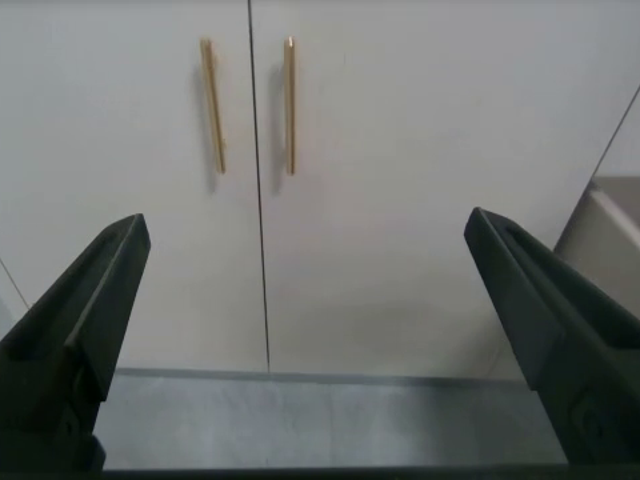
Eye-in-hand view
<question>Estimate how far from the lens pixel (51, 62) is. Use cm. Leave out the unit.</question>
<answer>41.7</answer>
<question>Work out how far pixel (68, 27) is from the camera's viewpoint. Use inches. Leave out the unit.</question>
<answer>15.6</answer>
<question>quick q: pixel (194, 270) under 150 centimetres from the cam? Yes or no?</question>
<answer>yes</answer>
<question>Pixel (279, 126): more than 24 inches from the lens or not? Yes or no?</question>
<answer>no</answer>
